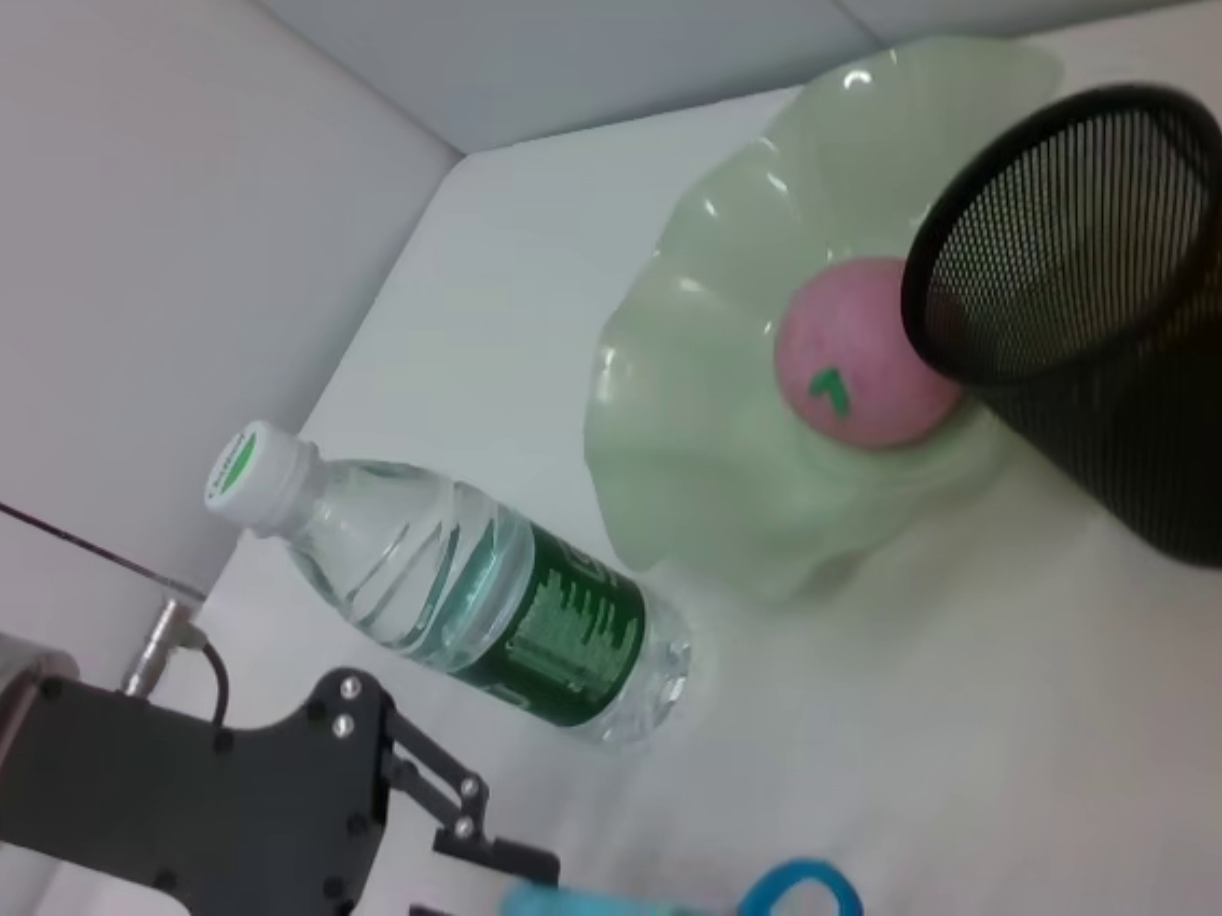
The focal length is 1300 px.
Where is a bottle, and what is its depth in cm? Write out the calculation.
Position in the image: (453, 585)
Edge pixels: (218, 462), (679, 692)
Size in the image = sqrt((679 - 218)^2 + (692 - 462)^2) = 515 px
True size: about 17.9 cm
Depth = focal length * true size / size in the image = 1300 * 17.9 / 515 = 45.2 cm
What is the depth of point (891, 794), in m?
0.386
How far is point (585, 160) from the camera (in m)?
0.768
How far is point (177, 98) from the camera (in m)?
0.824
